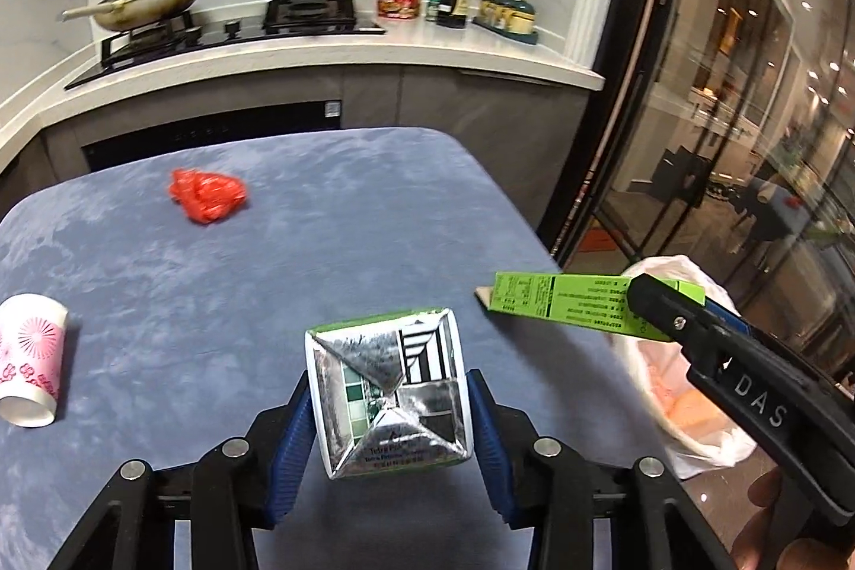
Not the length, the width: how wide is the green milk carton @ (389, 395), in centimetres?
4.4
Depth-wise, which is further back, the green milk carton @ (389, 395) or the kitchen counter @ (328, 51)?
kitchen counter
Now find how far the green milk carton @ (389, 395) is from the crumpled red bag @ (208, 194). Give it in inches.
10.8
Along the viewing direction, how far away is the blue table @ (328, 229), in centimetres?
31.7
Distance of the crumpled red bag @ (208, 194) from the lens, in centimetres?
29.0
